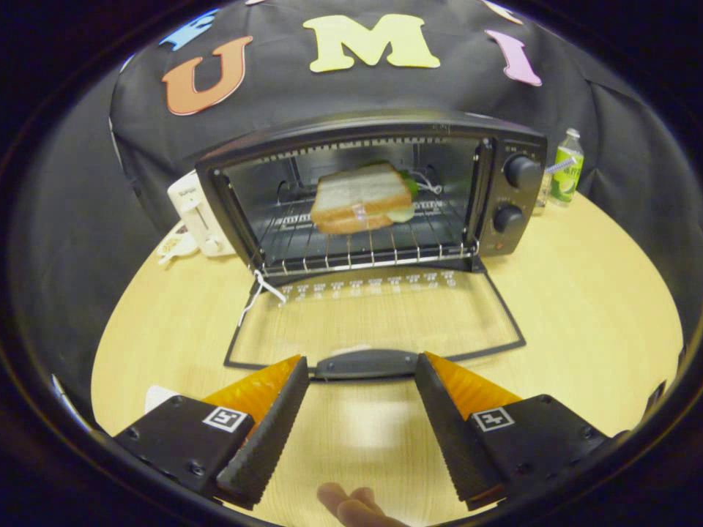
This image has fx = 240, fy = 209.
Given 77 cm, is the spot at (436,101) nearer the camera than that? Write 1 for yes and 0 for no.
1
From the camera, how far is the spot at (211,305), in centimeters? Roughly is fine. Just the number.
28
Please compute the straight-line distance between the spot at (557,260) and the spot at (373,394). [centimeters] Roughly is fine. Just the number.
32
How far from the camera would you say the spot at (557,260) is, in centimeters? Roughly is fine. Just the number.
24
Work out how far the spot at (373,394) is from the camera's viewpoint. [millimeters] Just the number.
167
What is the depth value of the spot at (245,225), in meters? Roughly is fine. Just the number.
0.22
